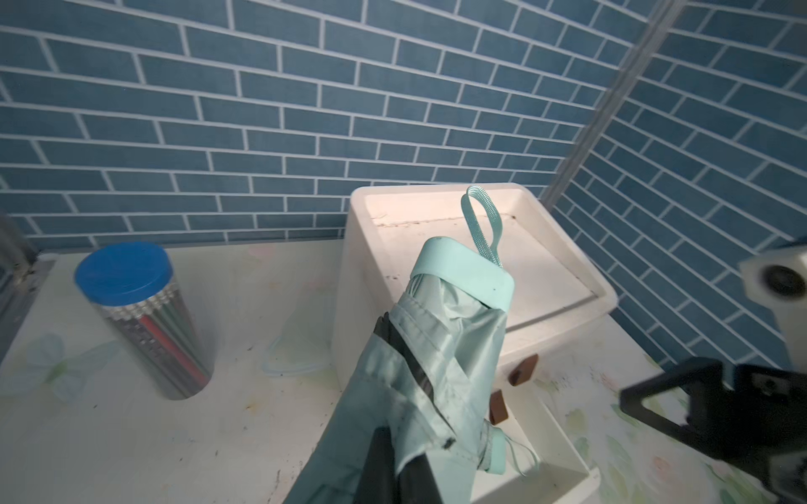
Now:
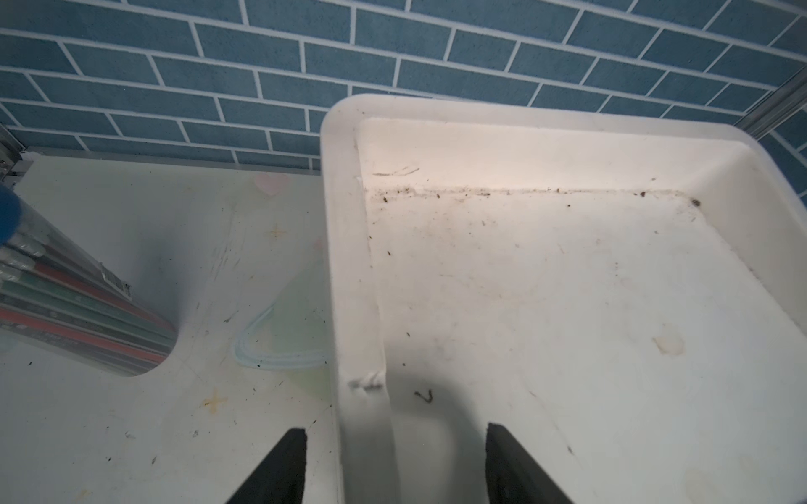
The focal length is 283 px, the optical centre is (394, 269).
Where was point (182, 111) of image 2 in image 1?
[189, 207]
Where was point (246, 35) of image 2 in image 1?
[246, 156]
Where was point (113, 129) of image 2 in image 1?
[126, 227]
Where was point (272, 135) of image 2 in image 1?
[258, 217]
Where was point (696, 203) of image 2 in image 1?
[513, 217]
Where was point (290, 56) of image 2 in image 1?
[275, 166]
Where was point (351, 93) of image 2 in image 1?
[317, 183]
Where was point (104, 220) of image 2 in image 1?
hidden
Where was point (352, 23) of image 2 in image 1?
[317, 144]
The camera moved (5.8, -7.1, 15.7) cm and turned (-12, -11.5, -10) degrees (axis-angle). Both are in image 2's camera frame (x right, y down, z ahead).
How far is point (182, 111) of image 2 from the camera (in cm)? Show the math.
Same point in image 1: (189, 207)
Lens distortion: small, but non-square pixels can throw off triangulation
Depth by eye ≈ 39.9 cm
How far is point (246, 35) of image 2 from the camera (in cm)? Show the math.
Same point in image 1: (246, 156)
Lens distortion: small, but non-square pixels can throw off triangulation
Depth by eye ≈ 33.4 cm
